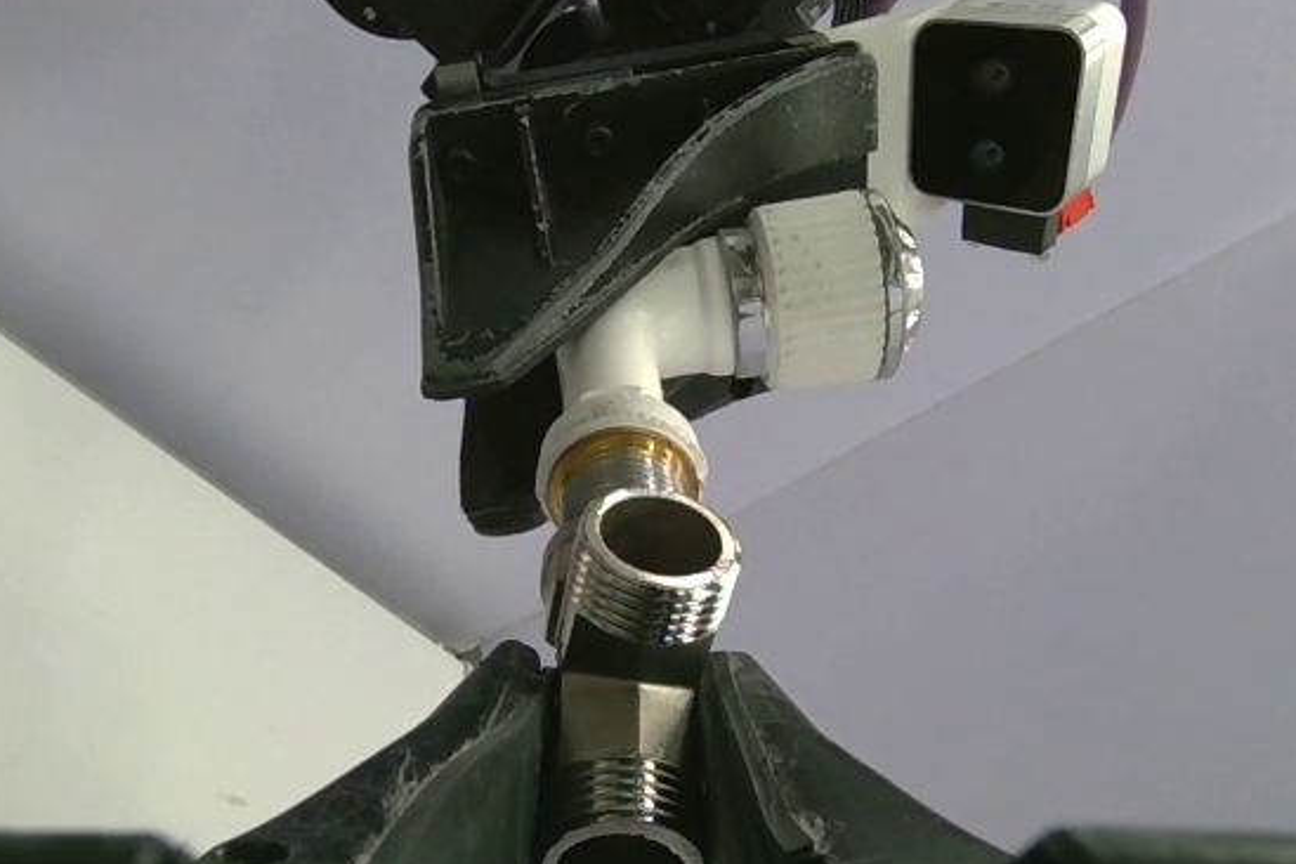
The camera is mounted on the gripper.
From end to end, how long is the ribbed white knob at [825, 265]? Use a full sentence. The actual length of the ribbed white knob at [825, 265] is close to 3.5 cm.
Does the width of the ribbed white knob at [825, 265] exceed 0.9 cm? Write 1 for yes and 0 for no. 1
